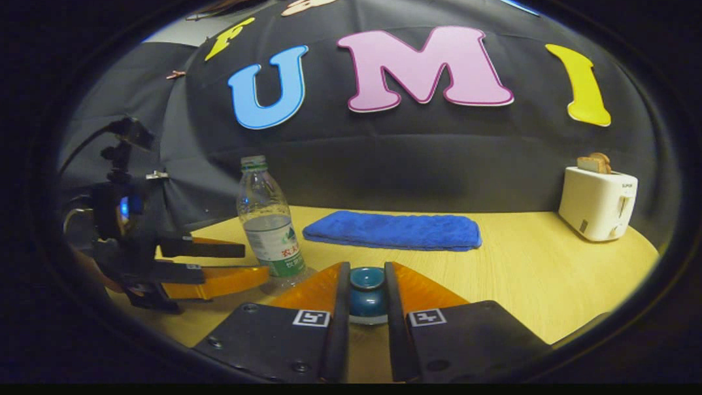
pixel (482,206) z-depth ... 41 cm
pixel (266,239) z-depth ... 21 cm
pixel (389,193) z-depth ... 50 cm
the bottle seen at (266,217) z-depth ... 21 cm
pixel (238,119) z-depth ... 54 cm
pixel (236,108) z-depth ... 52 cm
